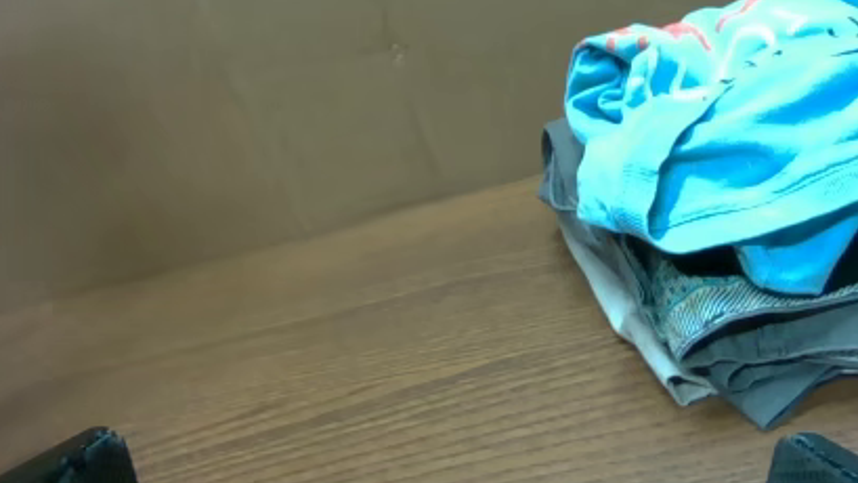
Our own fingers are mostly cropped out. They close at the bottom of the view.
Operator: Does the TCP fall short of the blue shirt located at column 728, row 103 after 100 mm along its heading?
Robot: yes
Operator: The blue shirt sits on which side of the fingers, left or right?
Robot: right
